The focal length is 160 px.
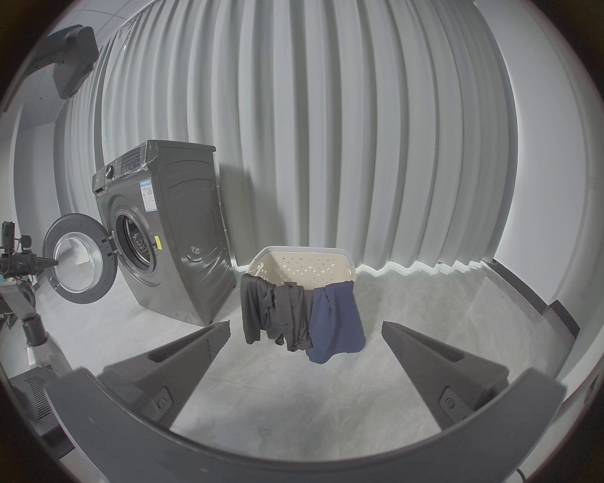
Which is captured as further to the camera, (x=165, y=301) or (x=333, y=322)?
(x=165, y=301)

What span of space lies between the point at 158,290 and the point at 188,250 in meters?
0.295

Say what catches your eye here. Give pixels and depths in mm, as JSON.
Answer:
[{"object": "navy garment", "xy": [333, 317], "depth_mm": 473}, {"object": "cream laundry basket", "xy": [302, 264], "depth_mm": 746}, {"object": "grey washing machine", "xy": [177, 214], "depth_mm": 524}]

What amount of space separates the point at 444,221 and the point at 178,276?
4.923 ft

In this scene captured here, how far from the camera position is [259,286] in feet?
1.642

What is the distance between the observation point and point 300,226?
38.68 inches

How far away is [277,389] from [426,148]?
1.366 metres

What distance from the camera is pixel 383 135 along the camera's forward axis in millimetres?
760

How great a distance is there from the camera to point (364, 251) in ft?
3.507

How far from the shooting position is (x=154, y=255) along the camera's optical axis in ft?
1.736

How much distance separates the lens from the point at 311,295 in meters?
0.492

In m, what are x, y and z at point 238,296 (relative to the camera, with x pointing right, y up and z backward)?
(-0.382, -0.333, -0.924)

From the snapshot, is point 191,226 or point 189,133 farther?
point 189,133

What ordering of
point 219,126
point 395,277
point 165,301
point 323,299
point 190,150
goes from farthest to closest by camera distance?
point 395,277 > point 219,126 > point 165,301 > point 190,150 > point 323,299

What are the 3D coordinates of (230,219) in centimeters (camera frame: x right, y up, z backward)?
(-44.2, 13.7, -96.2)

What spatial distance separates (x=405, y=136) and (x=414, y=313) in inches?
38.39

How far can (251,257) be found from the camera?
1.133 meters

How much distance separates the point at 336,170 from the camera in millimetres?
861
